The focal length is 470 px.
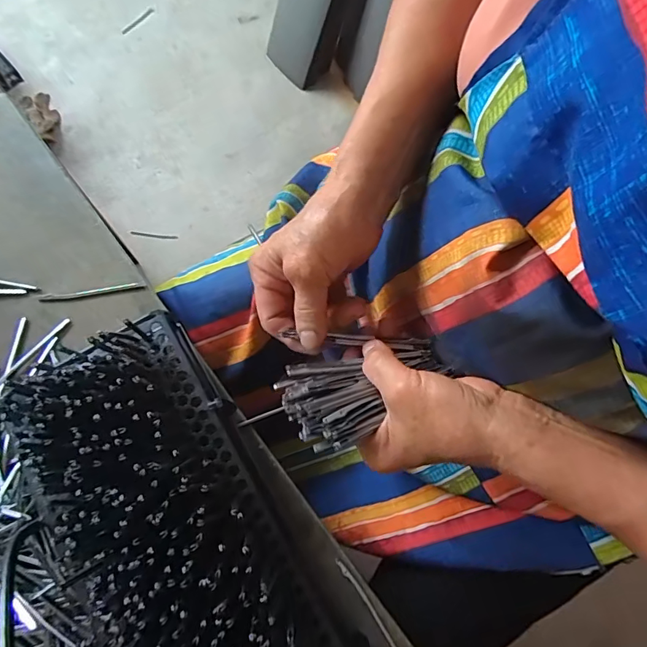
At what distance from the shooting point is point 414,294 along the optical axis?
34.4cm

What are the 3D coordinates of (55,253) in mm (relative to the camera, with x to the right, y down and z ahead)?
(-278, -73, 483)

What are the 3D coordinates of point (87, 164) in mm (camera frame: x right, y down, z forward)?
(-552, -371, 1088)

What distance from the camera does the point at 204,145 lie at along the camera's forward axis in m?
1.104

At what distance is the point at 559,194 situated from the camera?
0.657ft

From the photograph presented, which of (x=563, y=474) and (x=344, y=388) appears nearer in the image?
(x=563, y=474)

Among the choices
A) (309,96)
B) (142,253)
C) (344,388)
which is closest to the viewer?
(344,388)

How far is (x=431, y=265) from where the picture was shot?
1.037 feet

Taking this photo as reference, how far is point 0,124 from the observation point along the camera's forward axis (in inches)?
20.07

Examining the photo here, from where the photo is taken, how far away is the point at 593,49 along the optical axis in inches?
6.62

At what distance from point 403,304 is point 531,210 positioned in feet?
0.507

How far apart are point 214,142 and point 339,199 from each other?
3.013ft

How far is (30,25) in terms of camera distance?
1158 mm

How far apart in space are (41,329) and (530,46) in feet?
1.522

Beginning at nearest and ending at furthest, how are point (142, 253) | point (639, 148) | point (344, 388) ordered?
point (639, 148) < point (344, 388) < point (142, 253)

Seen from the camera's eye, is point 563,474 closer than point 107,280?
Yes

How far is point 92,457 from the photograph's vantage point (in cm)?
31.0

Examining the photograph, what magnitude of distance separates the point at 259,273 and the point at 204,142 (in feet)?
2.965

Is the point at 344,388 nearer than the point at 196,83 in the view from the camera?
Yes

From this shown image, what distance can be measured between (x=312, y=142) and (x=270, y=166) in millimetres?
120

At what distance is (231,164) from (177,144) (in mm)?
138

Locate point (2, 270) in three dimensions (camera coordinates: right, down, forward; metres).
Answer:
(-0.323, -0.053, 0.467)

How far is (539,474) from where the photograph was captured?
0.264 metres
